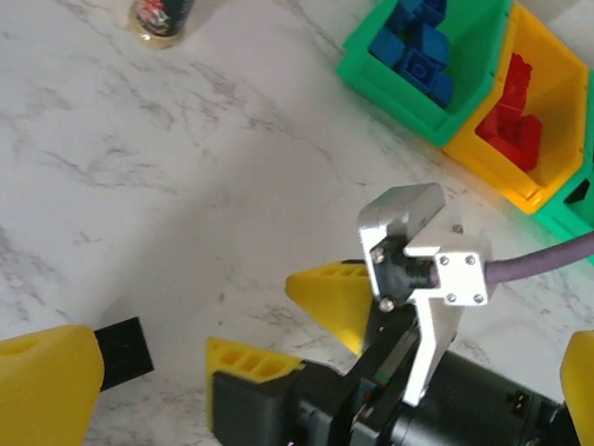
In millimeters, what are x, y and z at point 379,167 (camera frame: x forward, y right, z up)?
(408, 74, 50)

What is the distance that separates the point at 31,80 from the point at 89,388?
0.270 meters

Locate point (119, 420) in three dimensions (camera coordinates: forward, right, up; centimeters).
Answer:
(27.1, -10.1, -11.2)

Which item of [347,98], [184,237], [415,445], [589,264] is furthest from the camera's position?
[589,264]

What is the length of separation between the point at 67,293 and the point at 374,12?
30.0 centimetres

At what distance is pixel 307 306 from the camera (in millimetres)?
286

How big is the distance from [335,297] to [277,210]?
103mm

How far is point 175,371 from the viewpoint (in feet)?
0.954

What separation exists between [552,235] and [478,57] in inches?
8.38

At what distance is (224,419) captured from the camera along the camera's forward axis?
0.648ft

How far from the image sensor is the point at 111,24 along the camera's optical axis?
333 mm

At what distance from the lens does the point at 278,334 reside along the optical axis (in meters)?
0.326

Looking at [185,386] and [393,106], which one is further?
[393,106]

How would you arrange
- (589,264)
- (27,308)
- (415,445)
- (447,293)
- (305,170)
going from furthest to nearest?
(589,264), (305,170), (27,308), (415,445), (447,293)

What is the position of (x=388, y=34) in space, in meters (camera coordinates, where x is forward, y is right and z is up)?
(0.410, 0.084, 0.172)

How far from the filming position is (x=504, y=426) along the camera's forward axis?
179 mm

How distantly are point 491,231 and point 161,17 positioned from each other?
350mm

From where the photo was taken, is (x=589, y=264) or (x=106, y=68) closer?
(x=106, y=68)

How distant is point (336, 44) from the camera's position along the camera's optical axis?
1.397 feet

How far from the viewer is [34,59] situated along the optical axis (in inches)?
11.95

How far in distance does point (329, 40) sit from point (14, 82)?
0.258m

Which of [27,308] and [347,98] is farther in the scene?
[347,98]

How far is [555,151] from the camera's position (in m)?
0.443
